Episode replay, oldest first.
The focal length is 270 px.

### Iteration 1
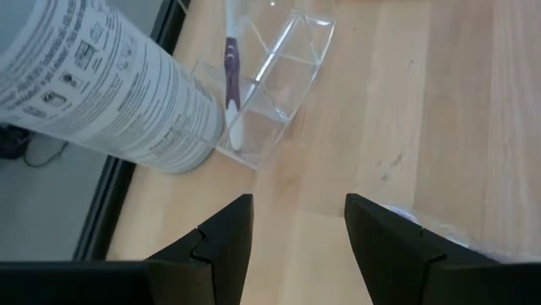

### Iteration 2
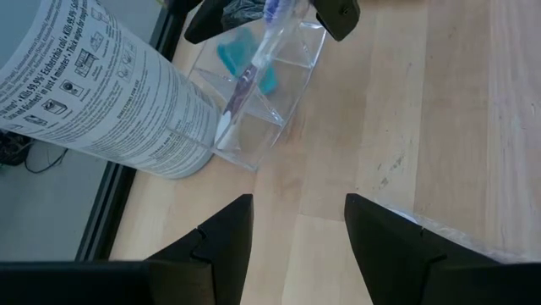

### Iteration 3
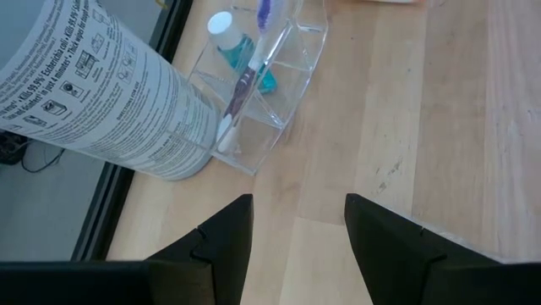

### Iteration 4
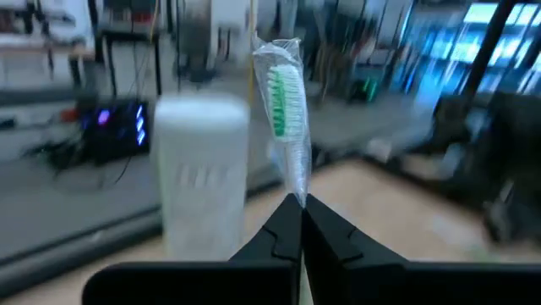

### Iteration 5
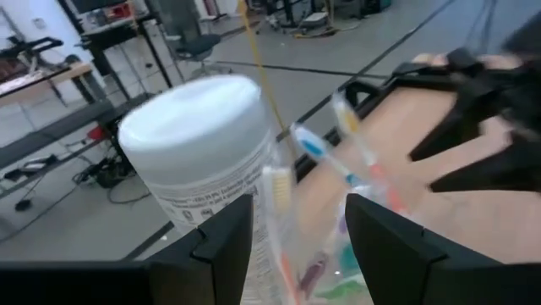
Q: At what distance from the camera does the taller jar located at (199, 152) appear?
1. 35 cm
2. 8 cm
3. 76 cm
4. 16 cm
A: 4
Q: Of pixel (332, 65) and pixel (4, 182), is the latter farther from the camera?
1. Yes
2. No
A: 2
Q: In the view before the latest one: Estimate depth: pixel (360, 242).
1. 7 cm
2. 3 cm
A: 1
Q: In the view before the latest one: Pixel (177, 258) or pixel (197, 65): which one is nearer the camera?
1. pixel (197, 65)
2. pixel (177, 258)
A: 2
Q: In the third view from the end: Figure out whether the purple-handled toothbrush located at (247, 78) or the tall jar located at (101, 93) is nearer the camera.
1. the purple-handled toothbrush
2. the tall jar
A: 2
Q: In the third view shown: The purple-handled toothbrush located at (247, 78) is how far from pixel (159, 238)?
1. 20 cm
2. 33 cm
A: 1
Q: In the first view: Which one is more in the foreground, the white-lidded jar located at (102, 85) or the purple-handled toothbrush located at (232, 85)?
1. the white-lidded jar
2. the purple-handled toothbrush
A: 1
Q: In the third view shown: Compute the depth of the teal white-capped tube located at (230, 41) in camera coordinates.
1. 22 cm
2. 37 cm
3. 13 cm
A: 1
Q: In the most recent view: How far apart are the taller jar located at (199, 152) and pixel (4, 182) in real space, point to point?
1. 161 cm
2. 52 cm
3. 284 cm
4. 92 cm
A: 3
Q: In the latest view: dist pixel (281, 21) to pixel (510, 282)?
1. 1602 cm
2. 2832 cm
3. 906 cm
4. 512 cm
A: 4
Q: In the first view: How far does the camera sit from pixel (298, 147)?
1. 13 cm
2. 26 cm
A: 2
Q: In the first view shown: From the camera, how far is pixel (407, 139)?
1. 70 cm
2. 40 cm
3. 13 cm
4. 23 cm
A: 4
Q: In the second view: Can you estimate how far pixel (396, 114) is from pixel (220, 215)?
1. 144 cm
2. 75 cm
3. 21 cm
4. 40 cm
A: 3
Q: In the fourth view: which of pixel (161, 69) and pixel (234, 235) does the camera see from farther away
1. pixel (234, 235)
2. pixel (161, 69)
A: 2
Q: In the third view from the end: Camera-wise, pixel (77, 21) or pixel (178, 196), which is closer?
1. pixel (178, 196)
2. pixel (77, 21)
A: 2
